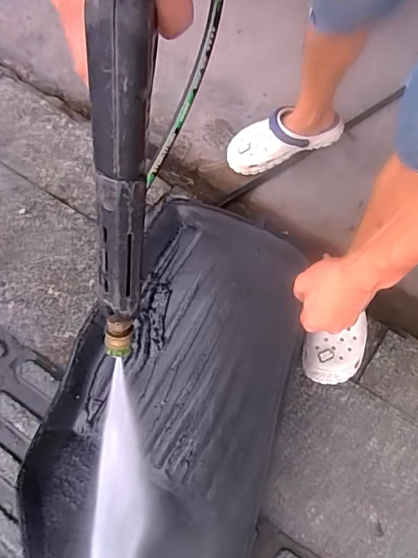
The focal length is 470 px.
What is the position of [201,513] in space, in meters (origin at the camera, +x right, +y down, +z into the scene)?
(-0.009, 0.398, 0.780)

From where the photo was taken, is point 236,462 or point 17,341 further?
point 17,341

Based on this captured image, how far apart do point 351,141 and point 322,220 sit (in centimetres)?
22.7

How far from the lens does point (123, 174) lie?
0.313 m

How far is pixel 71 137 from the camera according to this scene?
1.247 m

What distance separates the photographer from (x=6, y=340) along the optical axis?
3.305ft

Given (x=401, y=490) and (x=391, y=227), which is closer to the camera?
(x=391, y=227)

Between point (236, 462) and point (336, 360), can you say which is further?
point (336, 360)

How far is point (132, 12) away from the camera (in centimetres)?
24.5

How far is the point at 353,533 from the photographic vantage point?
30.04 inches

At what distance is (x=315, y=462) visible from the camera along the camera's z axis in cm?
82.7

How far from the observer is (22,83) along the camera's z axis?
132.1 cm

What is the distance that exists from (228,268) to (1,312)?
49.3cm

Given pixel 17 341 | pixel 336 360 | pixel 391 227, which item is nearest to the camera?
pixel 391 227

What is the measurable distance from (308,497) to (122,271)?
0.640m

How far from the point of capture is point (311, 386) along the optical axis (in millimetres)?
884

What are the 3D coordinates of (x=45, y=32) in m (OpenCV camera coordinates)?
(-0.430, -0.661, 1.369)

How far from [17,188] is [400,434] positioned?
1.008 metres

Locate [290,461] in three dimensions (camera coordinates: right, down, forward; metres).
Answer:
(0.153, 0.337, 0.830)

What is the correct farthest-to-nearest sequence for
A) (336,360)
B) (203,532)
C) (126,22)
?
(336,360), (203,532), (126,22)

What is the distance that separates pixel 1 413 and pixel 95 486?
0.234 m

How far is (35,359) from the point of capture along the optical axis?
0.982 meters
